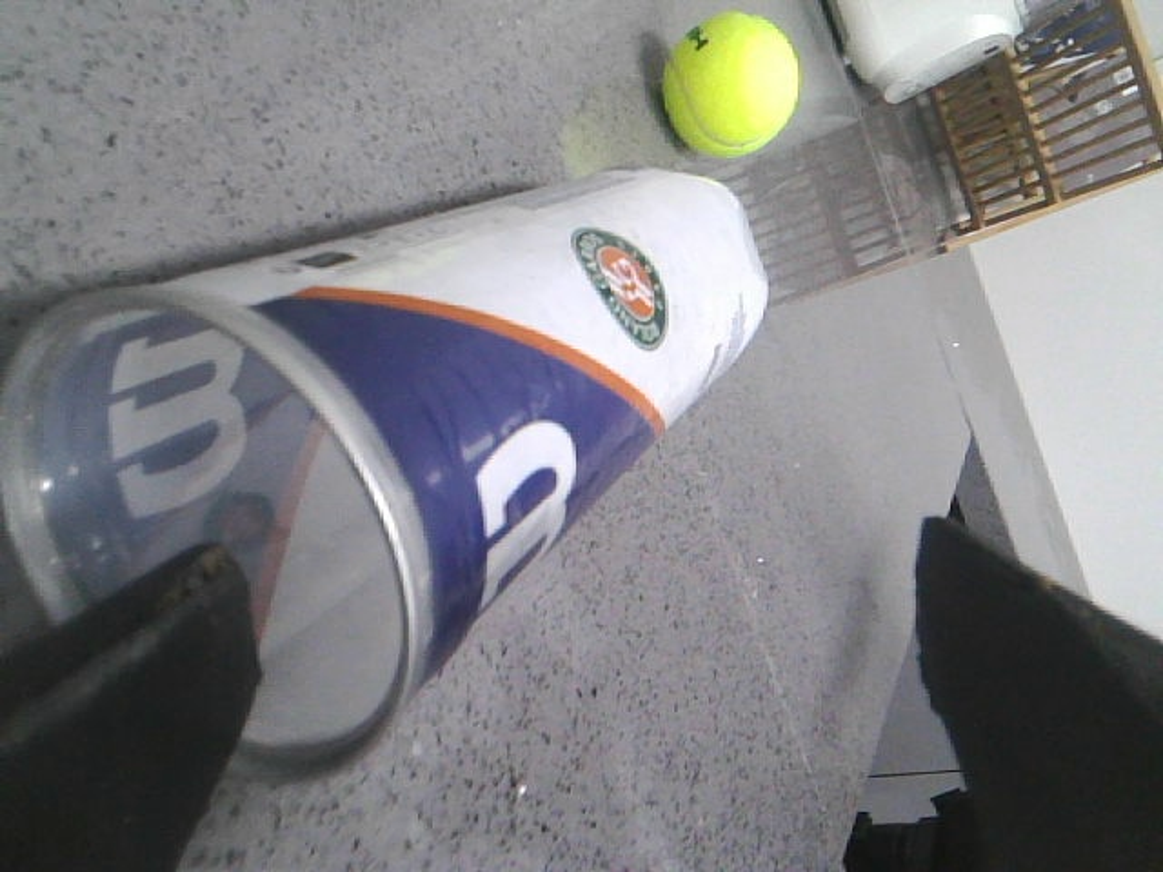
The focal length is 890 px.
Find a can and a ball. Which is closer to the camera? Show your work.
Can: at (386, 413), depth ≈ 11.9 cm
Ball: at (733, 71), depth ≈ 40.9 cm
Depths: 11.9 < 40.9
Closer to the camera: can
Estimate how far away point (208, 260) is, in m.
0.193
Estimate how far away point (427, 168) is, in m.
0.270
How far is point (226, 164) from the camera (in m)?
0.205
